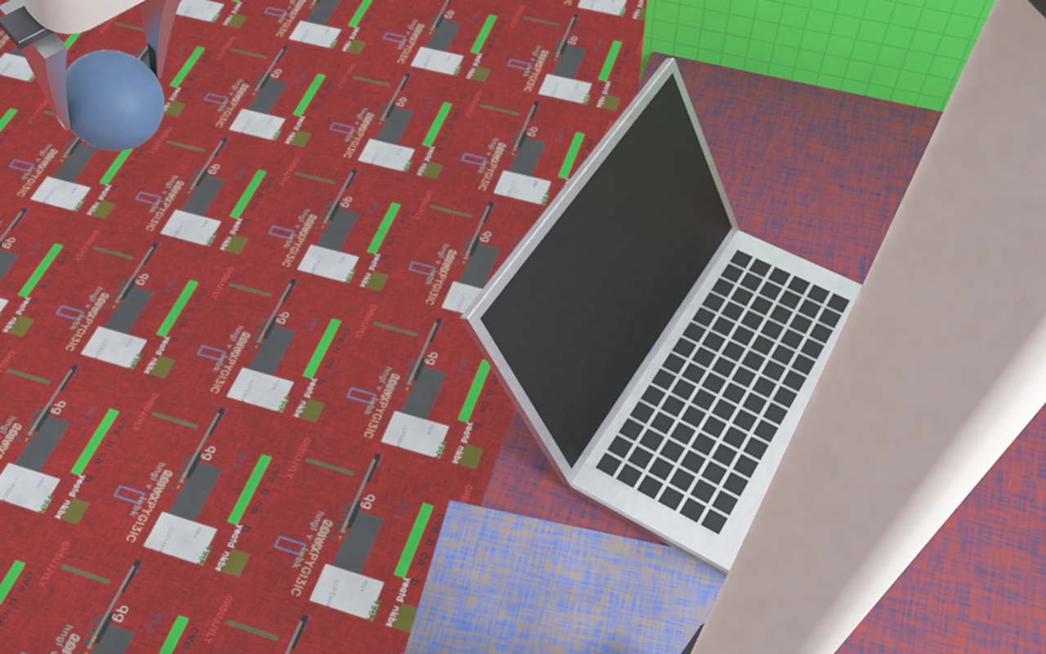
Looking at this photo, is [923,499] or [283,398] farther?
[283,398]

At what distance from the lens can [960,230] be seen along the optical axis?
247 millimetres

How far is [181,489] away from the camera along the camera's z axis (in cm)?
176.4

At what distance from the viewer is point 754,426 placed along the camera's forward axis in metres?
0.897

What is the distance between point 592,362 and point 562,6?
1720mm

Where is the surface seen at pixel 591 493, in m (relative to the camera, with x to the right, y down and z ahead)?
(0.055, 0.133, 0.865)

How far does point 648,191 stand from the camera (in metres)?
0.899

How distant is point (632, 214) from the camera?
0.887 metres

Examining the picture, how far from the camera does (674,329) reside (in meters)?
0.953

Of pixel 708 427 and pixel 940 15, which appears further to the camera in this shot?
pixel 940 15

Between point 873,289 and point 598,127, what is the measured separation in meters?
1.954

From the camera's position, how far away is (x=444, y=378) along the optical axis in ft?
6.150

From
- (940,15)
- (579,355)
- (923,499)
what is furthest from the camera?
(940,15)

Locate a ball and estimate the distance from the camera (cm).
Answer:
[113,100], 59.4 cm

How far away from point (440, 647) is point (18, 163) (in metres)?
1.760

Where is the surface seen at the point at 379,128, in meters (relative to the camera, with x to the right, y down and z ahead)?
(-0.294, -0.406, 2.215)

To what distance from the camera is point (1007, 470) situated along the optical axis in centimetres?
88.7

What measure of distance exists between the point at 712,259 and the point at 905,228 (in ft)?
2.372
